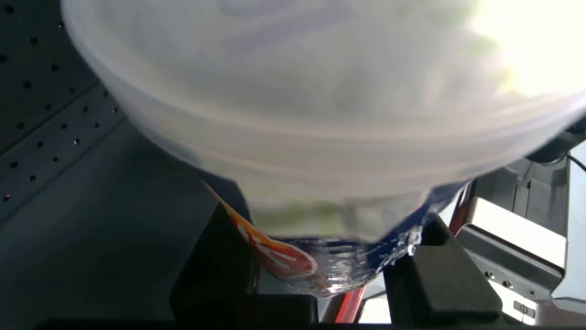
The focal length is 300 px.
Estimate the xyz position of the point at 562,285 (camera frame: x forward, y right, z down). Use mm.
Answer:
(438, 393, 171)

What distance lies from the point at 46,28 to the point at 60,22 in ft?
0.040

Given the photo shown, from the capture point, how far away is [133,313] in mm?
237

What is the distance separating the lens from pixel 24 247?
0.256m

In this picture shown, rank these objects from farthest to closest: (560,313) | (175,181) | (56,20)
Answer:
(560,313) → (175,181) → (56,20)

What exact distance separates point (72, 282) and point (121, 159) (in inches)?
4.79

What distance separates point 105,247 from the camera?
26.3 centimetres

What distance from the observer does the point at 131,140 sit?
12.70 inches

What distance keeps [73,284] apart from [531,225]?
0.593 m

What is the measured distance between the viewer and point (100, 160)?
0.307 meters

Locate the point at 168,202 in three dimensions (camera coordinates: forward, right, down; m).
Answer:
(0.291, -0.120, 0.033)

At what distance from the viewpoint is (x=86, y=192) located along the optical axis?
0.288m

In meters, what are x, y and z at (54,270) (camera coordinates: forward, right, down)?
(0.249, -0.198, 0.086)

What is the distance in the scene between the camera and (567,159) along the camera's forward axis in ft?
1.795

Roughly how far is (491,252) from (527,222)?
0.083 m

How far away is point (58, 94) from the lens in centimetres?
26.2

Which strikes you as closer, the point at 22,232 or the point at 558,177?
the point at 22,232

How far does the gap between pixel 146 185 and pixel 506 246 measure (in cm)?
49.3

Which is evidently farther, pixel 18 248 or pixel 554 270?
pixel 554 270

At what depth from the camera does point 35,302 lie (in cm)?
23.5

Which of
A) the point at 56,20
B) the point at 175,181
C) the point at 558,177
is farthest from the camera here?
the point at 558,177

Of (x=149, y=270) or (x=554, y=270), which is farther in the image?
(x=554, y=270)

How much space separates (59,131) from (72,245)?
10.5cm
